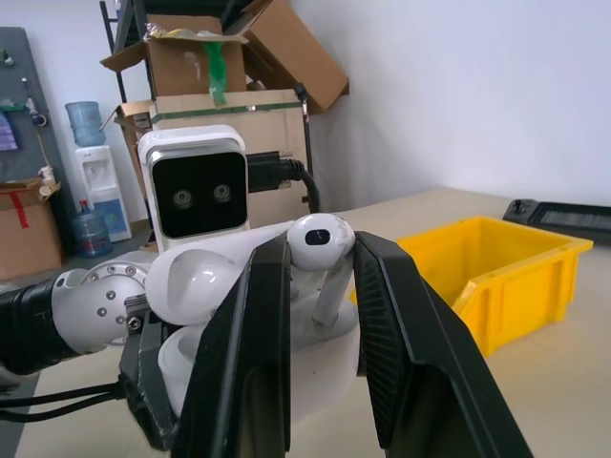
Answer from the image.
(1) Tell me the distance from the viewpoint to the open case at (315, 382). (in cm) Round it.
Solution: That's 11cm.
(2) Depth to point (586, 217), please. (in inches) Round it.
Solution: Approximately 23in.
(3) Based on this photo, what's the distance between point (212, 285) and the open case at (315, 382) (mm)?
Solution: About 51mm, straight-line.
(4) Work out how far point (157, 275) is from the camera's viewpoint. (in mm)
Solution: Close to 130mm.
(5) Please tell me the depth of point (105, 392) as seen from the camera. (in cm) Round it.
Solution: It's roughly 26cm from the lens.
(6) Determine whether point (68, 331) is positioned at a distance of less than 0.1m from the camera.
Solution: Nope
